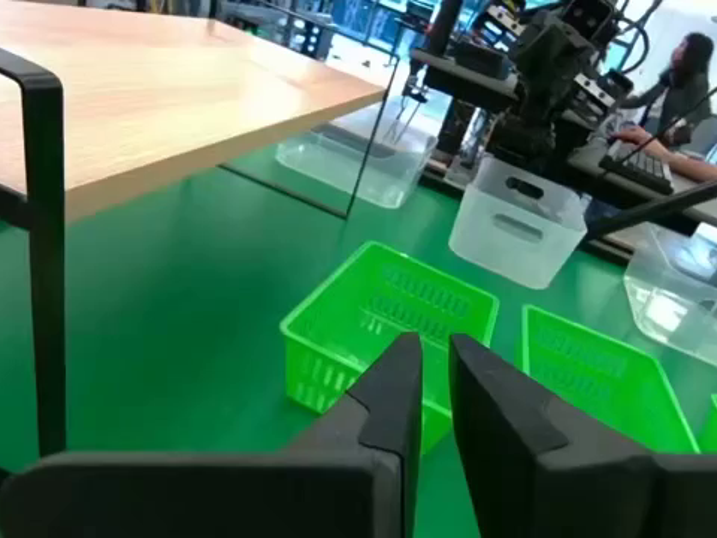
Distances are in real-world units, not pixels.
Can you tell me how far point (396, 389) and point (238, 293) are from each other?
32.4 cm

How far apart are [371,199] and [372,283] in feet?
0.885

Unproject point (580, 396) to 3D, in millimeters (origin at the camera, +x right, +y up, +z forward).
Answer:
(181, -104, 382)

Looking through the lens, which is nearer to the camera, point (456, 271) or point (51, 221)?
point (51, 221)

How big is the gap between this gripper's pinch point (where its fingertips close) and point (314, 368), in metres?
0.174

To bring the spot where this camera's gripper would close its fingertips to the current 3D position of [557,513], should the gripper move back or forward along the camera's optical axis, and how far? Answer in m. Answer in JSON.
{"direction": "back", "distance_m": 0.058}

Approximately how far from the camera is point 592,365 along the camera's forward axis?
376mm

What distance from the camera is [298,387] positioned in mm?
292

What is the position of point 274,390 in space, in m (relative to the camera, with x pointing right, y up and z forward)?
(-0.053, -0.076, 0.305)

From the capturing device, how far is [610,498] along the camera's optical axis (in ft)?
0.132

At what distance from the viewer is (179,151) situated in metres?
0.202

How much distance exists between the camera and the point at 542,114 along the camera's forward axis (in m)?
0.635

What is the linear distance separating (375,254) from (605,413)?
22.5cm

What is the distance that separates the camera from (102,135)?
0.191 meters

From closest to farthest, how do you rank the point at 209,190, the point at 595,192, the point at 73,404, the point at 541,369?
the point at 73,404
the point at 541,369
the point at 209,190
the point at 595,192

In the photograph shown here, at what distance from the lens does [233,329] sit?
0.346 m

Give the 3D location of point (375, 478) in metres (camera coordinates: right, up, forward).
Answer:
(0.001, -0.016, 0.037)

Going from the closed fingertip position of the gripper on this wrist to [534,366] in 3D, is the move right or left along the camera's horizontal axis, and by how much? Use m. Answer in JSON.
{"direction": "right", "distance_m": 0.127}

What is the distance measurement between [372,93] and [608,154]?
0.809 metres

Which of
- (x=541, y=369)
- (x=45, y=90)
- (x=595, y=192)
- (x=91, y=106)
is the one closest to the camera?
(x=45, y=90)

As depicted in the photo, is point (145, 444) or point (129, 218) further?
point (129, 218)

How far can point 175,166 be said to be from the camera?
0.667ft

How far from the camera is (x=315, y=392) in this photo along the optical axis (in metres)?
0.286

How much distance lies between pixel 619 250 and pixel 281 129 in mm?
679

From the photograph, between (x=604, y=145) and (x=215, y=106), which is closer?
(x=215, y=106)

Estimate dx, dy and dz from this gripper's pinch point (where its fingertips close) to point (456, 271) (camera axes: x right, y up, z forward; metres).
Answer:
(0.094, 0.018, 0.430)

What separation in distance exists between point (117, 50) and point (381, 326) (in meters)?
0.263
